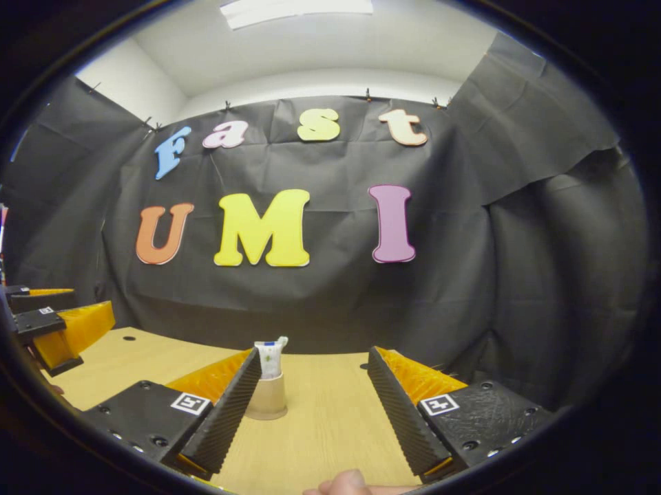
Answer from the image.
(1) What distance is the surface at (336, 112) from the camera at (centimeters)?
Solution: 88.1
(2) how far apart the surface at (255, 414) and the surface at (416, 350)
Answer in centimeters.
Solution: 59.6
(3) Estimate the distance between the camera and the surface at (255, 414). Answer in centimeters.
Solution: 27.6
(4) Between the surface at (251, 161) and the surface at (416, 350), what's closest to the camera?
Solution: surface at (416, 350)
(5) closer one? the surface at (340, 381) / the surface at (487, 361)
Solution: surface at (340, 381)
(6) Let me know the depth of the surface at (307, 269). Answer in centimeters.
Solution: 69.5
